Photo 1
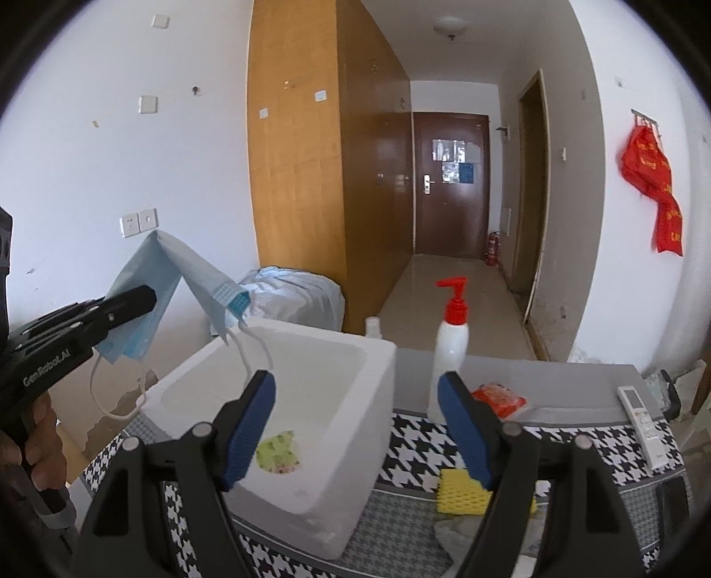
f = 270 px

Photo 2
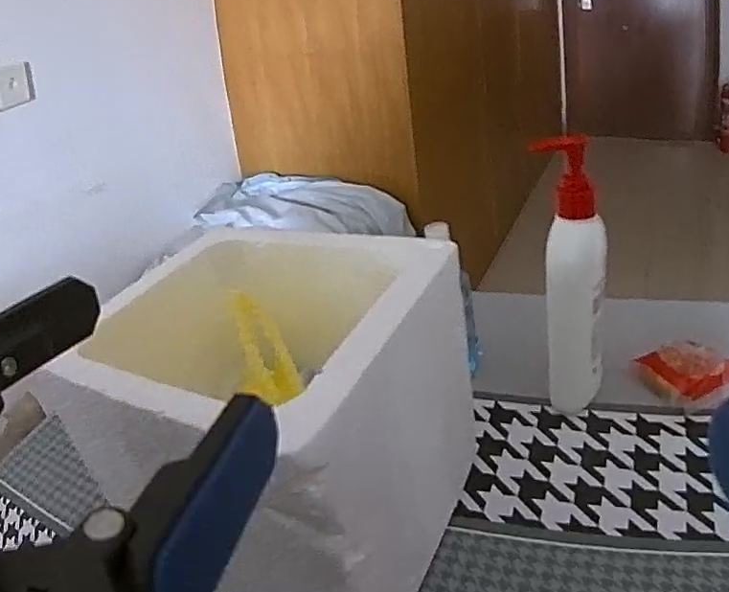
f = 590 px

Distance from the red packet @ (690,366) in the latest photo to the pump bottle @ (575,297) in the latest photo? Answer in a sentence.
The 3D distance between the pump bottle @ (575,297) in the latest photo and the red packet @ (690,366) in the latest photo comes to 117 mm.
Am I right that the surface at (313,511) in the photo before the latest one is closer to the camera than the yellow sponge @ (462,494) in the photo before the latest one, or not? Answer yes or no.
yes
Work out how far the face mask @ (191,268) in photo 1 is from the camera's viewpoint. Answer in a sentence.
Seen from the camera, the face mask @ (191,268) in photo 1 lies at a depth of 136 mm.
